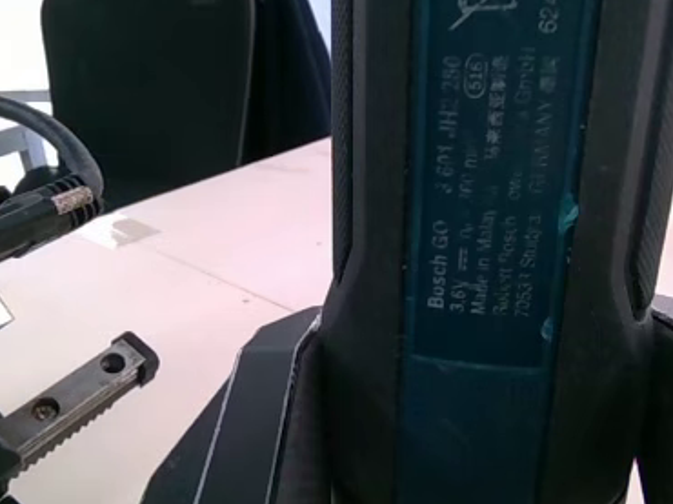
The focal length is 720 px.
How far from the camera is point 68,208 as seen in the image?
0.359 ft

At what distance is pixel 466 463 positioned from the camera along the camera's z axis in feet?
0.236

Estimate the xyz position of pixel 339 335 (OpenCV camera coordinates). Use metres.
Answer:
(0.000, 0.009, 0.076)

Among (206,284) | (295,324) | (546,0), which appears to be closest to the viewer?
(546,0)

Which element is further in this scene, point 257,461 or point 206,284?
point 206,284

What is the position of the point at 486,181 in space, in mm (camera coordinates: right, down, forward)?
(13, -6, 64)

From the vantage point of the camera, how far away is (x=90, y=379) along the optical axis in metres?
0.163

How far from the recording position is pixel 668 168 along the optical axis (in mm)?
65

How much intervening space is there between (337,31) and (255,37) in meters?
1.010

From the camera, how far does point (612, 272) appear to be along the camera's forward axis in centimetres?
6.6

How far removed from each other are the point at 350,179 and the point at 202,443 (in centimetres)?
2.9

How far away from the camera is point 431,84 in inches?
2.50

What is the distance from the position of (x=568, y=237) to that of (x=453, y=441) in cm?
2.4

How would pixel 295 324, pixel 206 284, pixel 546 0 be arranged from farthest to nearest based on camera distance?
pixel 206 284 → pixel 295 324 → pixel 546 0

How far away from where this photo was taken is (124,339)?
17.3 centimetres

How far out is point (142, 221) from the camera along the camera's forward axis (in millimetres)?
632

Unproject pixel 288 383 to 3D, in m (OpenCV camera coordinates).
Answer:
(-0.005, 0.013, 0.072)

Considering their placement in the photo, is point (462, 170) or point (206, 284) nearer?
point (462, 170)

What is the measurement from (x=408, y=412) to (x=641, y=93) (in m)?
0.038

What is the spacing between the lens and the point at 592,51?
6.0cm

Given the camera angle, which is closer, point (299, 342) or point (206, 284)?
point (299, 342)

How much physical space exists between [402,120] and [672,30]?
25 mm
